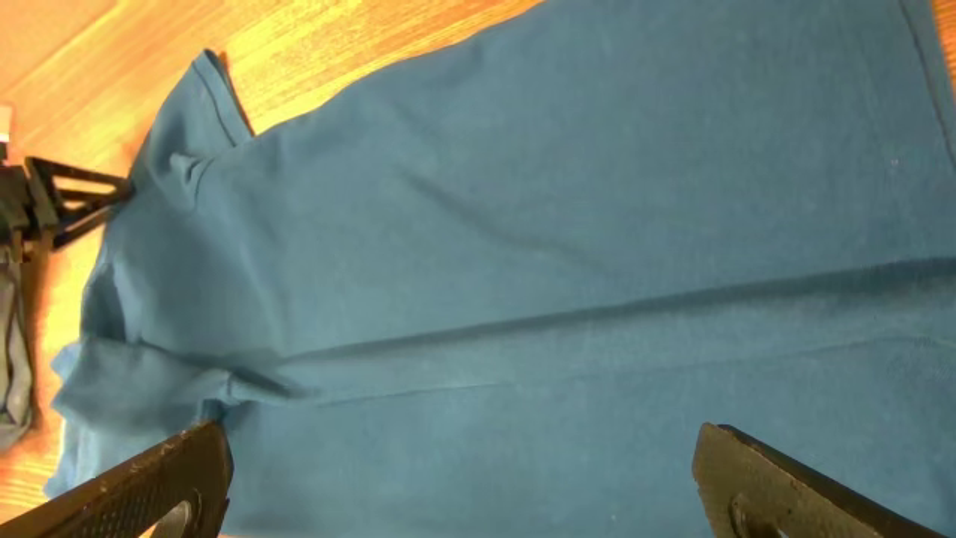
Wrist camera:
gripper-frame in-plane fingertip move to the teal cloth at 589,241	0.067 metres to the right, then 0.033 metres down
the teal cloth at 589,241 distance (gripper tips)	0.208 metres
